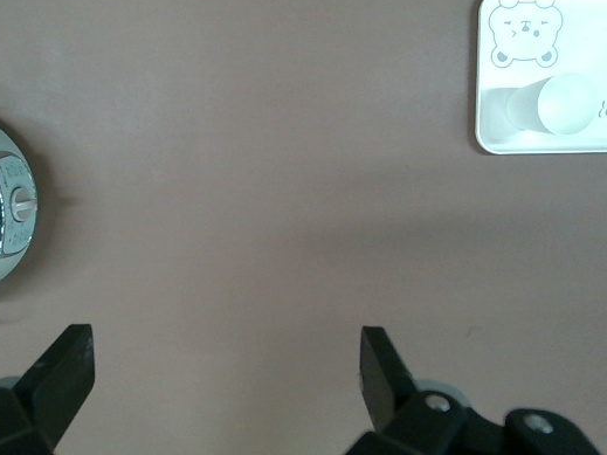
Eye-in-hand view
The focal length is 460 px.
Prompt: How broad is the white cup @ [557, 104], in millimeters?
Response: 64

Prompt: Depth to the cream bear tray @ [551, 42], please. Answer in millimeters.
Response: 611

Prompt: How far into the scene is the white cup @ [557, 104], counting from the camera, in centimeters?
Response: 53

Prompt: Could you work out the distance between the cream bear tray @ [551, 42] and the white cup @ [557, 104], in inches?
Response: 5

